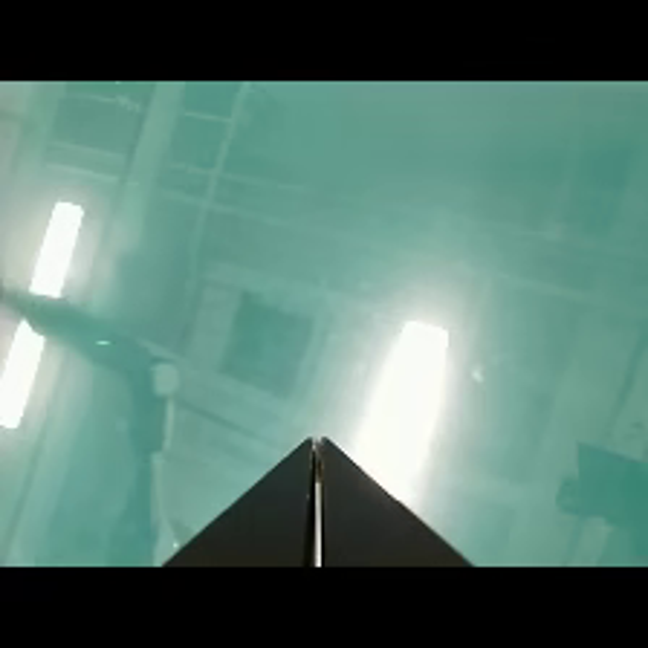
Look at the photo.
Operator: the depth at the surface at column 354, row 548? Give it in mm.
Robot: 108
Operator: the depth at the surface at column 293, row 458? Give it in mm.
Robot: 152
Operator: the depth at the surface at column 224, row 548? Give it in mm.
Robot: 108
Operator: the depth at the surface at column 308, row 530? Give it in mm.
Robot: 135
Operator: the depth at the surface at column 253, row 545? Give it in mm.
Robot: 109
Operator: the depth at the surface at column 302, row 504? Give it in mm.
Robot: 130
